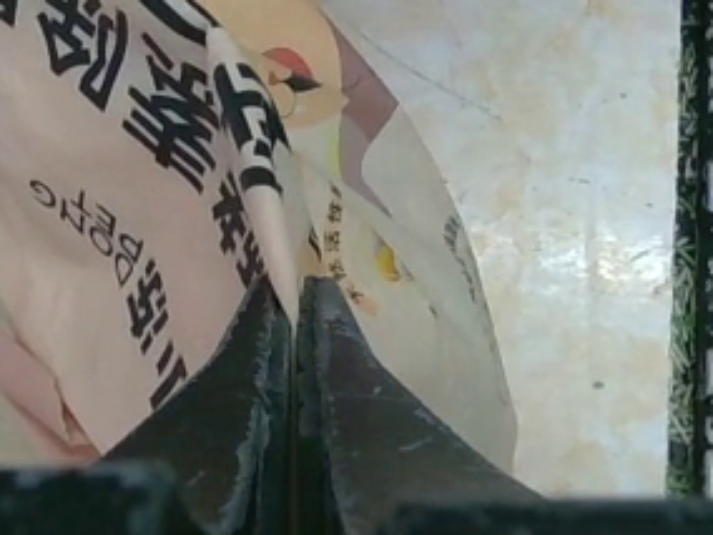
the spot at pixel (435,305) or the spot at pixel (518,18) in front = spot at pixel (435,305)
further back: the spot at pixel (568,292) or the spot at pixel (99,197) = spot at pixel (568,292)
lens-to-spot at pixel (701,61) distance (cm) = 35
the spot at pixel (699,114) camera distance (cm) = 35
